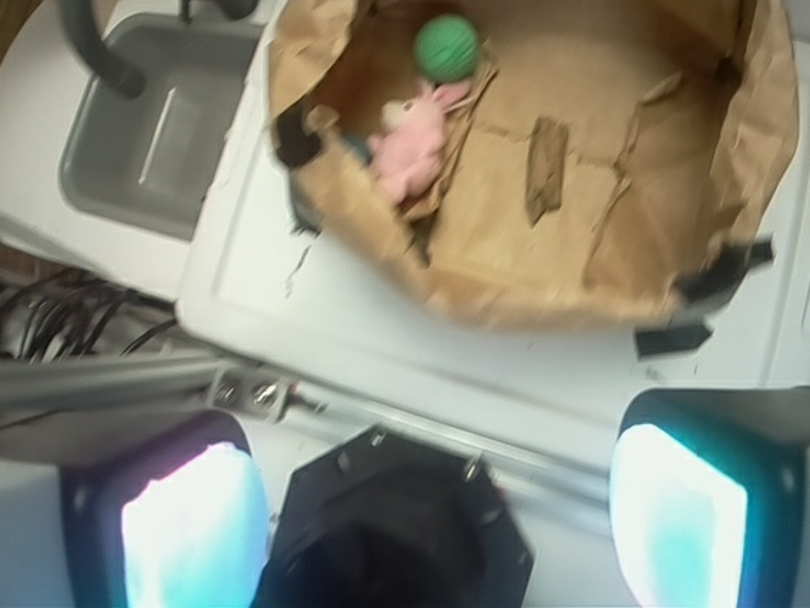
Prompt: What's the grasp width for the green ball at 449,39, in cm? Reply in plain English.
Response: The span of the green ball at 449,39 from edge to edge is 4.0cm.

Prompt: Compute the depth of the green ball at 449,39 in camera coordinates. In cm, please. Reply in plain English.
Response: Looking through the camera, the green ball at 449,39 is about 27.8cm away.

